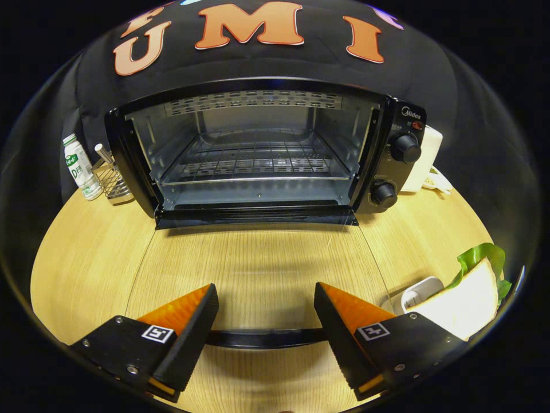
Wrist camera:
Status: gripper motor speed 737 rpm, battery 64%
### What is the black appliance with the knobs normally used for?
Toasting, baking or heating food

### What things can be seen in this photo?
Toaster oven, wooden table, gripper fingers, orange letters, white and green bottle, green leaf

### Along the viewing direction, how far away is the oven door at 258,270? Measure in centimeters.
The depth is 18.0 cm.

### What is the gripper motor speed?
737 rpm

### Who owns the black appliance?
Can't tell from the photo

